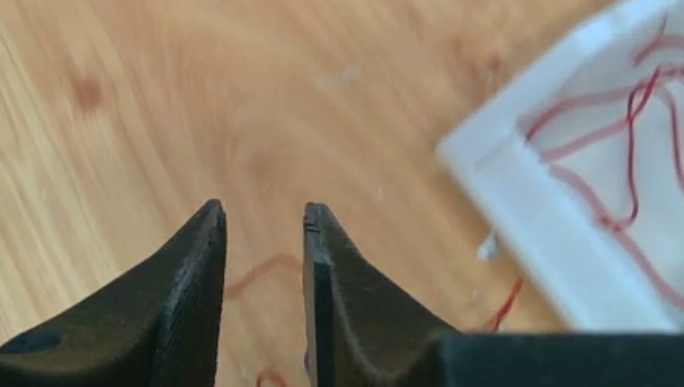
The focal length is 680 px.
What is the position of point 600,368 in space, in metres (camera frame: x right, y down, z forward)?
(0.013, 0.009, 0.035)

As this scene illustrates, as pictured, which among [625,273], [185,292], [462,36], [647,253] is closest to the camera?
[185,292]

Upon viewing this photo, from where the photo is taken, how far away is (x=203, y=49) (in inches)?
11.12

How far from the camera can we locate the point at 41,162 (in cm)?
25.4

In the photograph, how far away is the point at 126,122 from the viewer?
26.6 cm

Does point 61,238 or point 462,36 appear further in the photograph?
point 462,36

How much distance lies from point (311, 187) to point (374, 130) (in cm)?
3.7

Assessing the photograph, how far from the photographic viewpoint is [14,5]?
27.3cm

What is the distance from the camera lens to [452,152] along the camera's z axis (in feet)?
0.824

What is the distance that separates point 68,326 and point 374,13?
0.249 meters

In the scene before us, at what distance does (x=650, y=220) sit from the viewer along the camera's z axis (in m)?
0.291

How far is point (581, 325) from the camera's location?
0.243m

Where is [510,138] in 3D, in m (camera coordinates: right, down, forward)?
(0.059, -0.020, 0.243)

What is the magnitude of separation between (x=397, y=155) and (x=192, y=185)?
0.085m

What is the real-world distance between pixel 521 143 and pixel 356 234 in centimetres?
7.2

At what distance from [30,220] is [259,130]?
0.095 meters

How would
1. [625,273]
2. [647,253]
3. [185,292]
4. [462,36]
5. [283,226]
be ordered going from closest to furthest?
[185,292] → [625,273] → [283,226] → [647,253] → [462,36]

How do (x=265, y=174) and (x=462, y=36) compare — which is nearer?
(x=265, y=174)

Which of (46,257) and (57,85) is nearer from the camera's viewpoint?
(46,257)

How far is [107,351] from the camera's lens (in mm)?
69

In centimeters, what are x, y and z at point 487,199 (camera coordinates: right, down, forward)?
(5.2, 0.2, 24.9)

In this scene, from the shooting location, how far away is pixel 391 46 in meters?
0.300

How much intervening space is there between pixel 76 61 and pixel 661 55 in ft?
0.857
